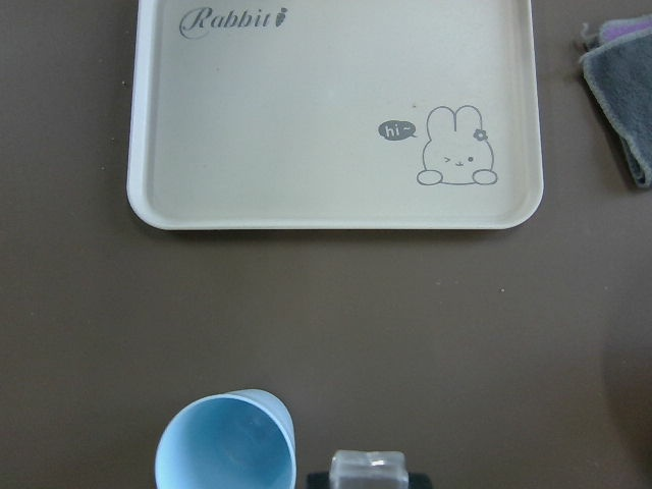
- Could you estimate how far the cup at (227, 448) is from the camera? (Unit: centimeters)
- Around 33 cm.
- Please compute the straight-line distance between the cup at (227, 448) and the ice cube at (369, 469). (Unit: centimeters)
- Around 20 cm.
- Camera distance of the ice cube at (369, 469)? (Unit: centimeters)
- Around 16 cm.
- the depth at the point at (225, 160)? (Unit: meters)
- Around 0.36 m.
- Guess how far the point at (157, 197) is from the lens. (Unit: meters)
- Around 0.36 m.
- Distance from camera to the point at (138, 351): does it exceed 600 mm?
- No.
